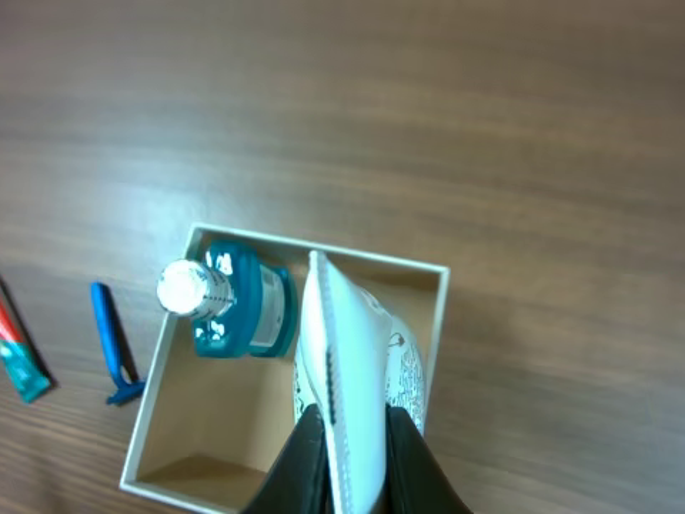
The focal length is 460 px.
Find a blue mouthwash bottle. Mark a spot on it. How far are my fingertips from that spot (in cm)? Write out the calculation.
Where the fingertips would meet: at (365, 425), depth ≈ 9.5 cm
Blue mouthwash bottle: at (226, 291), depth ≈ 27.0 cm
Forward = object depth - fingertip depth = 27.0 - 9.5 = 17.5 cm
Right of the fingertips ≈ -8.2 cm
Down from the fingertips ≈ -1.4 cm
Total distance = sqrt(forward^2 + right^2 + down^2) = sqrt(17.5^2 + (-8.2)^2 + (-1.4)^2) = 19.4 cm
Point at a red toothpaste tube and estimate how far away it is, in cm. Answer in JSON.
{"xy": [30, 380], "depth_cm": 42.4}
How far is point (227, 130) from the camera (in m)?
0.465
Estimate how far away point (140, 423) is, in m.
0.311
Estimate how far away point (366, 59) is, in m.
0.464
